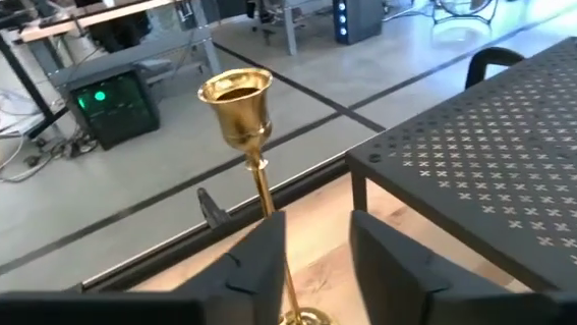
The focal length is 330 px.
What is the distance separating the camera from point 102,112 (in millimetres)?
2464

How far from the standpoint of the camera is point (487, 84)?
328 millimetres

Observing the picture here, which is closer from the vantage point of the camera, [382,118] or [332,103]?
[382,118]

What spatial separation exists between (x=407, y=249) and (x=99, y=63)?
9.407ft

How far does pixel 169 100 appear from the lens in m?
3.147

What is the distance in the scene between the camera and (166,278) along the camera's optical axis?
1.228 feet

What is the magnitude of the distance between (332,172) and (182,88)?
10.533ft

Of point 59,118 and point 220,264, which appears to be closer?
point 220,264

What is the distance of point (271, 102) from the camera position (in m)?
2.690

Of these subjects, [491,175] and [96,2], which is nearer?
[491,175]

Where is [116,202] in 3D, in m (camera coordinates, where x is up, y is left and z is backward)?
(-0.242, 1.047, -1.997)

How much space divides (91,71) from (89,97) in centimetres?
20.0

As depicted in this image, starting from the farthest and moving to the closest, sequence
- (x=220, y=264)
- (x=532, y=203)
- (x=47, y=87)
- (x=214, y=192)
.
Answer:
(x=47, y=87), (x=214, y=192), (x=532, y=203), (x=220, y=264)

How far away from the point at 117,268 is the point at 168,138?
2309mm

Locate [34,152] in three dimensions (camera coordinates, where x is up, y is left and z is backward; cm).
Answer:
(8.4, 210.8, -271.5)

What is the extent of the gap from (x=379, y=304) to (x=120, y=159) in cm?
263.9

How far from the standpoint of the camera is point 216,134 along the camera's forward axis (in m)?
2.474

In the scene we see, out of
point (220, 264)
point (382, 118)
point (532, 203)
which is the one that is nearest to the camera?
point (220, 264)

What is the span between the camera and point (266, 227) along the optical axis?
90 mm

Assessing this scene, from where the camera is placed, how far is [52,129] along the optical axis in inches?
115.85

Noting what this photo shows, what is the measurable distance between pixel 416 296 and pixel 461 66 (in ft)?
10.075

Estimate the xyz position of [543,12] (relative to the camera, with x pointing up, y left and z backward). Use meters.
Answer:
(1.514, -2.586, -3.321)

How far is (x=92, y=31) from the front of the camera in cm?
258.9
